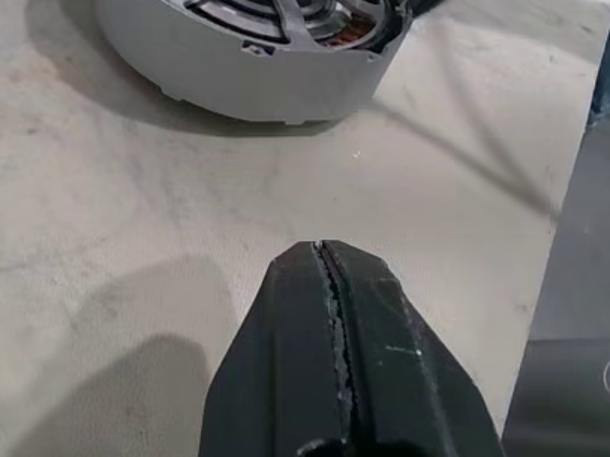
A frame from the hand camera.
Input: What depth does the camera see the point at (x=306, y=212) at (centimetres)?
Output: 17 centimetres
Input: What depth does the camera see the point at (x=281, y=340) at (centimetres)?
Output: 7 centimetres
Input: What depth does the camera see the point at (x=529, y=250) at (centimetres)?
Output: 20 centimetres
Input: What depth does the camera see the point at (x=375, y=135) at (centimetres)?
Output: 21 centimetres
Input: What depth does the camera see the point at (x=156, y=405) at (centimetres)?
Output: 12 centimetres
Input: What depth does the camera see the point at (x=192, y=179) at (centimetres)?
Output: 17 centimetres
